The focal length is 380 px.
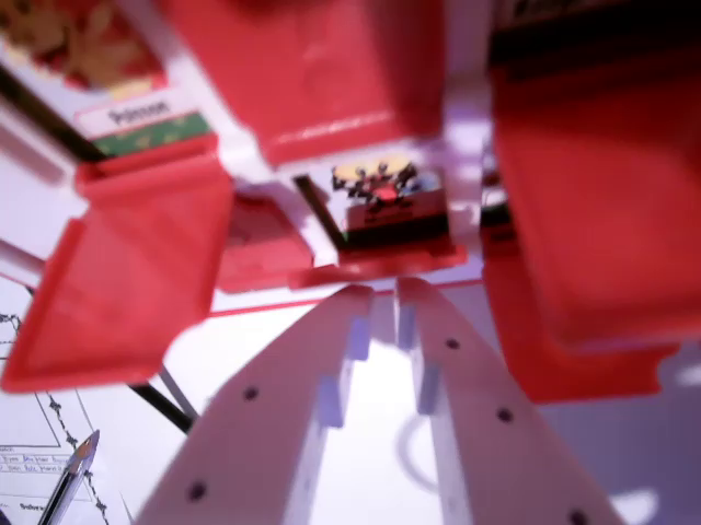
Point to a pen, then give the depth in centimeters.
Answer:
(71, 471), 14.4 centimeters

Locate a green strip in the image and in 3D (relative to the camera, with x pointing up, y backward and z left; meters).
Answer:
(148, 124), at (0.019, -0.058, 0.031)

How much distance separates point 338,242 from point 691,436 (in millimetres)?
110

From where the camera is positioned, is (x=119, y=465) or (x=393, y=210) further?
(x=119, y=465)

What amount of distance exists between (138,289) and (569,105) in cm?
5.6

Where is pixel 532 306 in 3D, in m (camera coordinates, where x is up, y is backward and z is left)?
(-0.011, -0.071, -0.034)

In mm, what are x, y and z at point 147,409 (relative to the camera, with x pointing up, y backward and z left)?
(-57, -135, 72)

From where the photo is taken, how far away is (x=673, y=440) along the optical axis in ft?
0.335

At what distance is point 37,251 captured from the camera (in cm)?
7.8

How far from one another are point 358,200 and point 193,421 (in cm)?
10.2

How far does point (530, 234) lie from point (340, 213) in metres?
0.048

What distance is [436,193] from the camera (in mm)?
76

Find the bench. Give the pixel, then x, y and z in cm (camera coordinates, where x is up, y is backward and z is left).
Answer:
(377, 459), at (-6.8, -12.1, -0.8)

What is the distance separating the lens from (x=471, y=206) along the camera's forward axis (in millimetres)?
69

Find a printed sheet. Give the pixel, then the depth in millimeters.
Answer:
(33,436), 151 millimeters

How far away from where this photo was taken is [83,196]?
59 mm

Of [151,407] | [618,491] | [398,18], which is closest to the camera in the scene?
[398,18]

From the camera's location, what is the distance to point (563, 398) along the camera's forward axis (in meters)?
0.061

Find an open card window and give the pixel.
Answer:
(377, 187)

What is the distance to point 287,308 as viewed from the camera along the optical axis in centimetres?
11.2

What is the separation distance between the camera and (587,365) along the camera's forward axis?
6.3 cm

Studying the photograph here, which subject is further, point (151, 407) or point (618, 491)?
point (151, 407)
